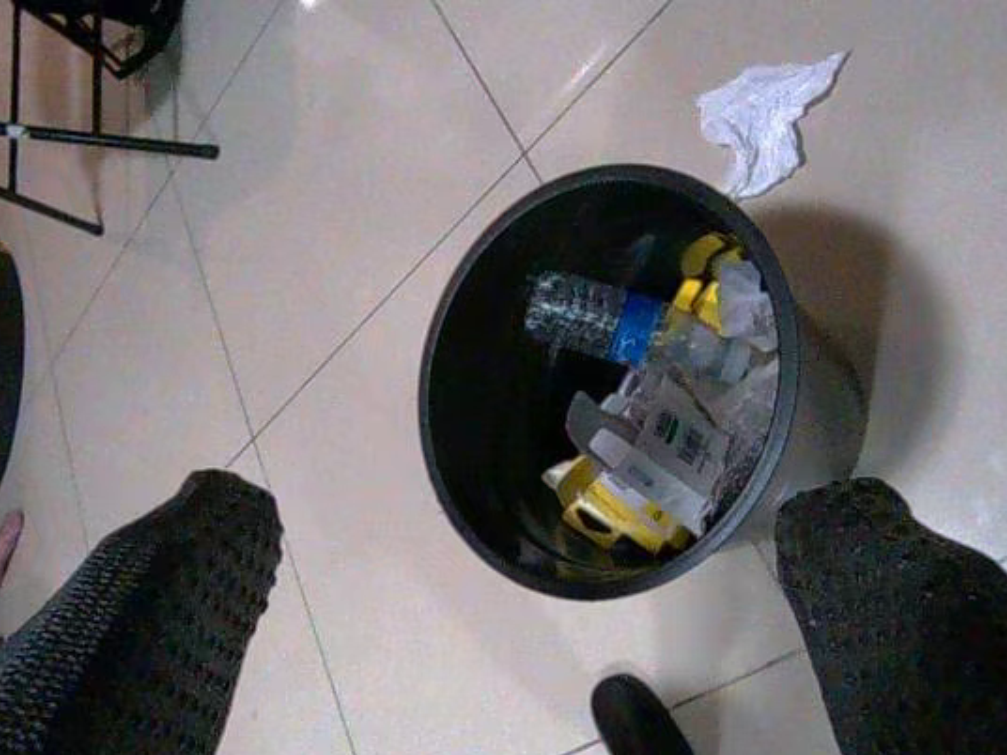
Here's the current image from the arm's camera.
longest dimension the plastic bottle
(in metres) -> 0.155 metres
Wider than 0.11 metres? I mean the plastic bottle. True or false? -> false
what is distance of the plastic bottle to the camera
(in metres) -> 0.530 metres
